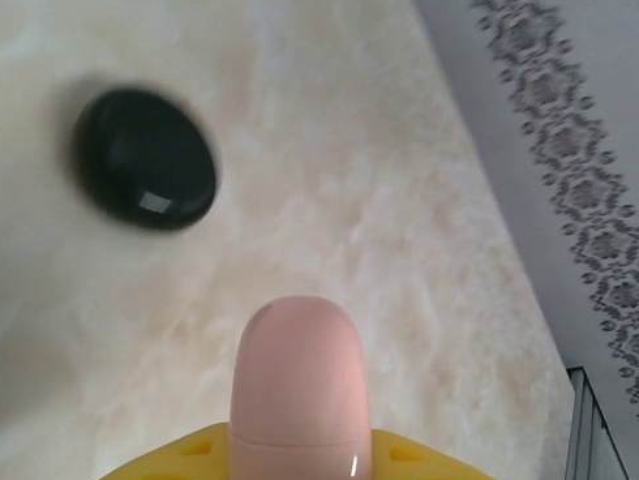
Q: distance from camera to the spot at [411, 200], in millimeters? Reply in plain English.
A: Roughly 356 mm.
Q: Need the closer of the spot at [258, 90] and the spot at [104, 43] to the camera. Reply in plain English.
A: I'd say the spot at [104, 43].
Q: Is the distance from the camera to the spot at [488, 245] greater than the distance to the spot at [342, 135]? True or false?
A: true
